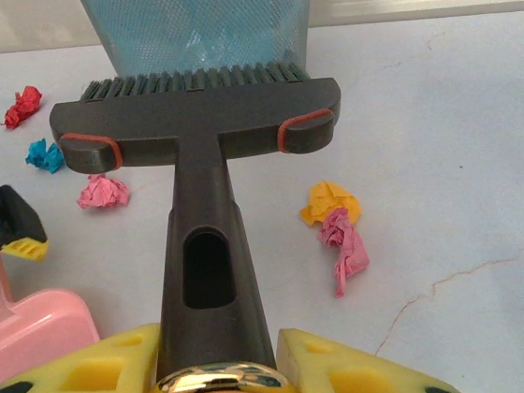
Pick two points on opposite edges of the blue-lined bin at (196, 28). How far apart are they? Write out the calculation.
True size ~ 20.7 cm
Opposite edges: (97, 32), (306, 32)
Size in pixels = 306 - 97 = 209 px
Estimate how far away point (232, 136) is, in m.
0.150
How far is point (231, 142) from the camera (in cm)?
15.1
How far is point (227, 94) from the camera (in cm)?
17.7
